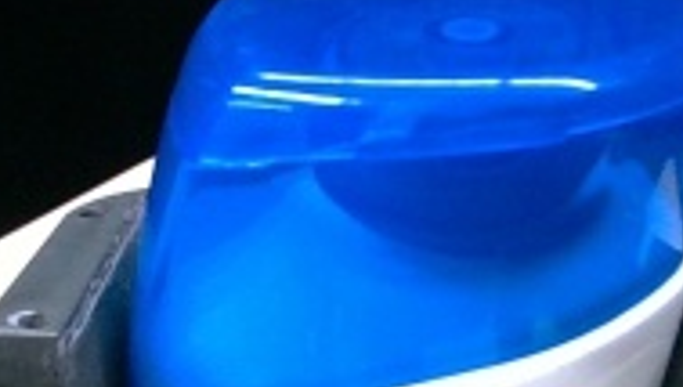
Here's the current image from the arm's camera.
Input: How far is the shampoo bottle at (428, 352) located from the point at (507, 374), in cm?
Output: About 0.7 cm
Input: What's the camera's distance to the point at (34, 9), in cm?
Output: About 100.8 cm
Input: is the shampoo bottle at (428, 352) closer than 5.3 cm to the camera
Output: Nope
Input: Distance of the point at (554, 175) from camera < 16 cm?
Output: Yep
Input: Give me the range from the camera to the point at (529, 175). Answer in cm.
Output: About 6.3 cm
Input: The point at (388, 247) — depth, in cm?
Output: About 6.5 cm
